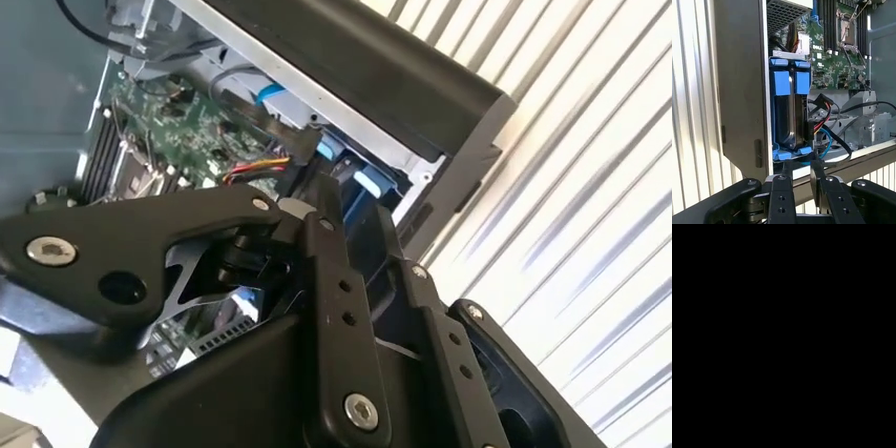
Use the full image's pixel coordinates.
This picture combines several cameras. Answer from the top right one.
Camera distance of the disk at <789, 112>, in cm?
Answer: 23 cm
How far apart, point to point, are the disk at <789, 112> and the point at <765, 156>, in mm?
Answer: 64 mm
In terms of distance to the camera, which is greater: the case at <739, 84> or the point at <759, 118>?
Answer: the case at <739, 84>
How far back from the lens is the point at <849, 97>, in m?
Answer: 0.50 m
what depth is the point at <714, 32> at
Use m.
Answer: 0.32 m
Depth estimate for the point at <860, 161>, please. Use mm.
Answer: 270 mm
